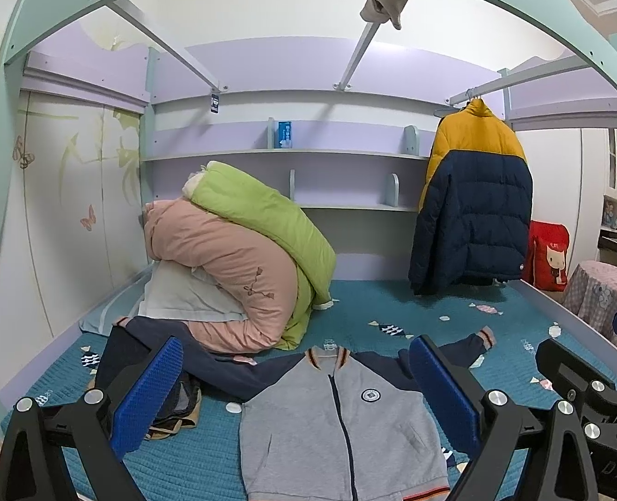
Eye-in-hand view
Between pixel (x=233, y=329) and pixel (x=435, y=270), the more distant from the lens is pixel (x=435, y=270).
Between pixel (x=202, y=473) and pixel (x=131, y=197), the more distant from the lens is pixel (x=131, y=197).
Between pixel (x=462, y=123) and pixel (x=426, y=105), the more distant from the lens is pixel (x=426, y=105).
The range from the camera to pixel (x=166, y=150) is one hundred nineteen centimetres.
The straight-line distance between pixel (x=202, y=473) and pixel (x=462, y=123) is one hundred thirty-four centimetres.
